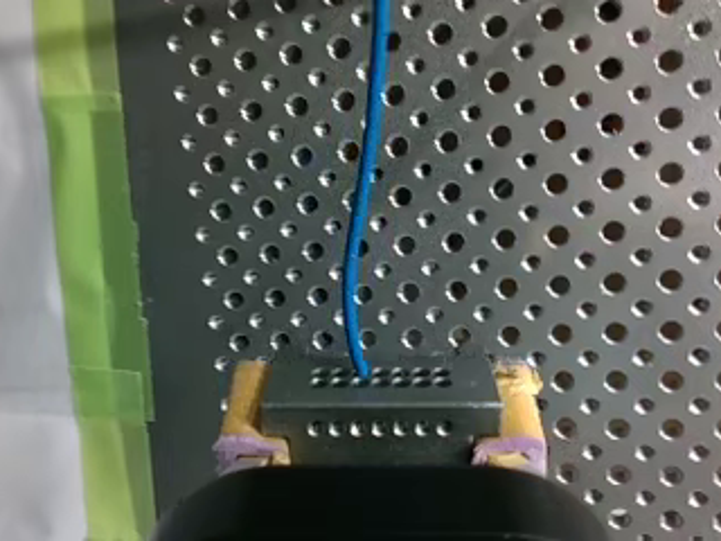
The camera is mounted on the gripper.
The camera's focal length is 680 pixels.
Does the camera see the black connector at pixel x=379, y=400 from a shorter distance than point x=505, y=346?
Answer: yes
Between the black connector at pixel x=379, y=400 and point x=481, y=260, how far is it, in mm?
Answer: My estimate is 171mm.
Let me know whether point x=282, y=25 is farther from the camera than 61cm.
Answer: no
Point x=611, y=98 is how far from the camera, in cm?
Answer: About 24.8cm.
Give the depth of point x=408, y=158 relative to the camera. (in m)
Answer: The camera is 0.271m from point x=408, y=158.
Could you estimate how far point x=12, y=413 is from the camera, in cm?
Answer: Maybe 35.2cm.
